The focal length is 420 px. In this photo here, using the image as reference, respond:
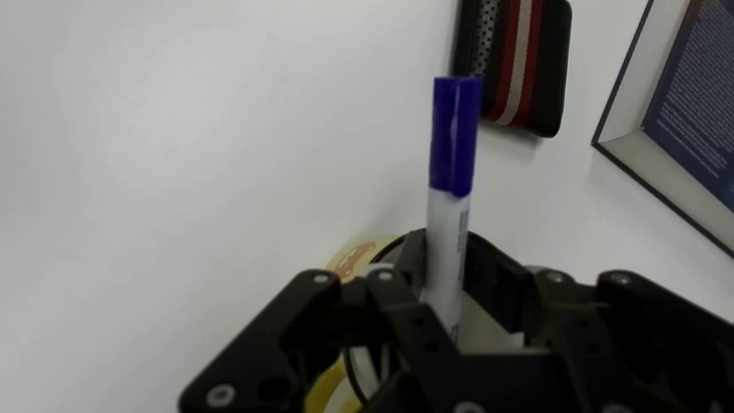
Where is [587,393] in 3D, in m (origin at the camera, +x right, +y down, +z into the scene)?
(0.038, 0.032, 0.074)

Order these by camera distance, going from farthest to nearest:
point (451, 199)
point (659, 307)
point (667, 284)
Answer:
point (667, 284) > point (451, 199) > point (659, 307)

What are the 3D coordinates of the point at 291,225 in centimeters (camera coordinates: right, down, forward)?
(-4.7, 1.0, 25.5)

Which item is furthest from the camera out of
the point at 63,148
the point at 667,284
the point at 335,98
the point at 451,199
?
the point at 667,284

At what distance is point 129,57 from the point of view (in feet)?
0.75

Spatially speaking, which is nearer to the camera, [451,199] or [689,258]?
[451,199]

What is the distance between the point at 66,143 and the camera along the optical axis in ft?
0.71

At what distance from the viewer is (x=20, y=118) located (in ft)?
0.69

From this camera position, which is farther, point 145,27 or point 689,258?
point 689,258

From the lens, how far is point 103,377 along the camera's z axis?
8.54 inches

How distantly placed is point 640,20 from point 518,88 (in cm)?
18.5

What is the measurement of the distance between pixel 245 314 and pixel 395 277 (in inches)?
5.93

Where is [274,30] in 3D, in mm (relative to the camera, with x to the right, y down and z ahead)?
(-58, -109, 258)

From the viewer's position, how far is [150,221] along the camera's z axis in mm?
228

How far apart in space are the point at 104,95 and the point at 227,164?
7.1 cm

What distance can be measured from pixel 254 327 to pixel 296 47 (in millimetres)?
205

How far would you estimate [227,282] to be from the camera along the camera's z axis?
240mm

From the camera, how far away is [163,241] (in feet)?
0.75

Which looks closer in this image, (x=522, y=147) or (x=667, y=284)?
(x=522, y=147)

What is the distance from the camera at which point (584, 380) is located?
7.6 centimetres

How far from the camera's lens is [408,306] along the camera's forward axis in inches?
4.09

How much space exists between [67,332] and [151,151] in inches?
3.98

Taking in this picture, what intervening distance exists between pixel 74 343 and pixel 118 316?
0.02m
